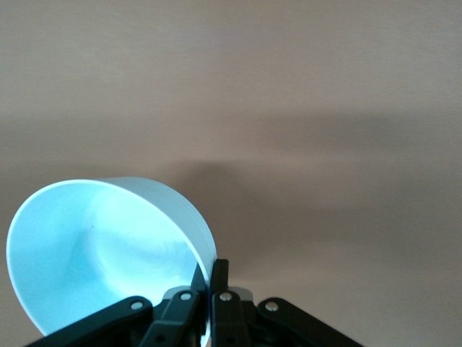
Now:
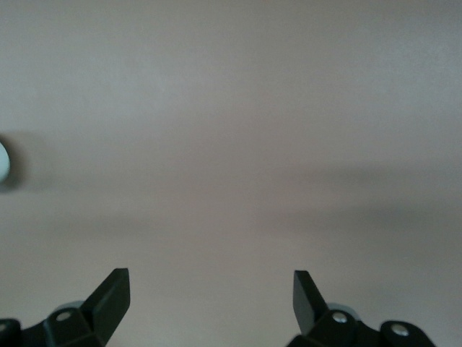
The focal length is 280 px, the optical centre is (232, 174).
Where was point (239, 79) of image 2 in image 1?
[177, 72]
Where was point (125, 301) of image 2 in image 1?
on the gripper
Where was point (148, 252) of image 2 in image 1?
out of view
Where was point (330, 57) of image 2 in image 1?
[378, 32]
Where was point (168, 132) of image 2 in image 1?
[39, 173]
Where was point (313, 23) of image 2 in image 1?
out of view
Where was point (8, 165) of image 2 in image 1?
out of view
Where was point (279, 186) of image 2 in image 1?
[255, 277]
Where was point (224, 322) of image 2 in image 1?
out of view
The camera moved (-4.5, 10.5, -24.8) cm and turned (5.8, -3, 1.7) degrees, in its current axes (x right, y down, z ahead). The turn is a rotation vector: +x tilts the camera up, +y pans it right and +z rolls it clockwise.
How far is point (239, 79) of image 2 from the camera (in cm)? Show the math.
In image 1: (177, 72)
Lens distortion: small
Without the rotation = (177, 72) rotated by (-5.8, 3, -1.7) degrees = (191, 105)
Disparity in x = 191 − 239 = -48 px
Pixels from centre = 191 − 232 = -41 px
Depth = (focal length × move right − pixels from centre × move ahead) ÷ disparity = (280 × (-4.5) − (-41) × (-24.8)) ÷ (-48) = (-1260 − 1016.8) ÷ (-48) = -2276.8 ÷ (-48) = 47.4 cm
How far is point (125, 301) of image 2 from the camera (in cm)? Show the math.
In image 1: it moves with the camera, so can't triangulate
Depth by eye ≈ 14.3 cm
